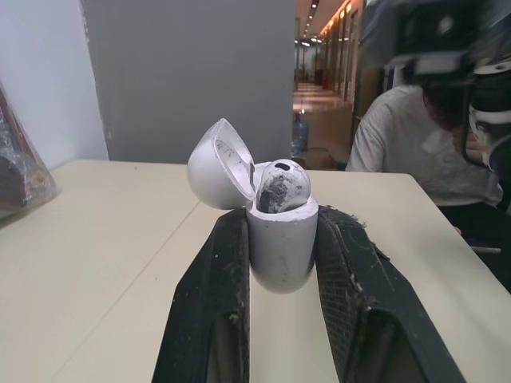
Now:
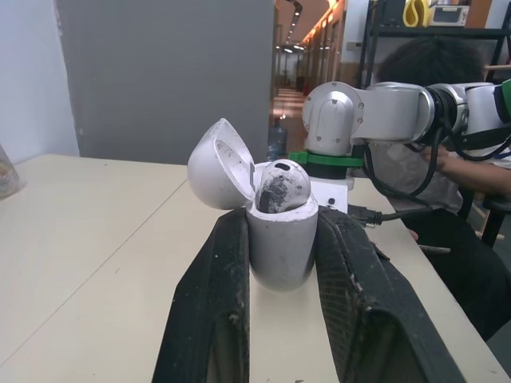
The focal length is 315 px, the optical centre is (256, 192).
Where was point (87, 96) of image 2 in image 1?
[114, 100]
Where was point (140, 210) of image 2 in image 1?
[176, 213]
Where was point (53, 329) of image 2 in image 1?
[103, 341]
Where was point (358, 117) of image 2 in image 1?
moved
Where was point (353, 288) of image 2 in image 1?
on the gripper
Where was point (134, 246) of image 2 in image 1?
[174, 252]
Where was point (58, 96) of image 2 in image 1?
[87, 102]
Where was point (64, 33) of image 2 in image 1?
[91, 38]
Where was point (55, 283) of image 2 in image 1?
[100, 292]
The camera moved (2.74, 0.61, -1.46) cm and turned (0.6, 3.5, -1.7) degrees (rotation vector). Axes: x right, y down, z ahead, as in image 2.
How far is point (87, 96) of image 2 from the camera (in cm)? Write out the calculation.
Same point in image 1: (114, 100)
Lens distortion: small
With the camera's turn undone = (114, 100) rotated by (-0.6, -3.5, 1.7) degrees = (94, 96)
Disparity in x = 94 − 87 = 7 px, too small to triangulate
Depth by eye ≈ 78.3 cm
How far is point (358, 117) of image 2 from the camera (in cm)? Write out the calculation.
Same point in image 1: it moved, so can't triangulate
Depth by eye ≈ 27.9 cm
